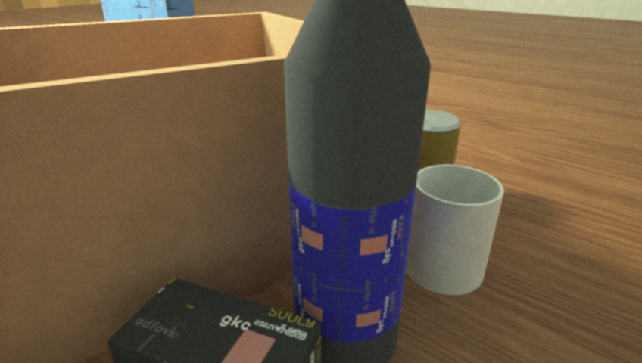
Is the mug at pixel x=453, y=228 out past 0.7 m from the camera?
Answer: No.
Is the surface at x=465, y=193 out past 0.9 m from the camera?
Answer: No.
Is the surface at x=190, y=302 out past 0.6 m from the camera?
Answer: No.
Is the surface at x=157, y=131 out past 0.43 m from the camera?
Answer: No.
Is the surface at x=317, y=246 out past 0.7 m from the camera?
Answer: No.
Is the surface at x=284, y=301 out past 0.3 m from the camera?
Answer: Yes.
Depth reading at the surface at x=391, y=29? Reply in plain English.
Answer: The surface at x=391, y=29 has a depth from the camera of 0.218 m.
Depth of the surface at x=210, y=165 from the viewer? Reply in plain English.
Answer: The surface at x=210, y=165 is at a depth of 0.326 m.
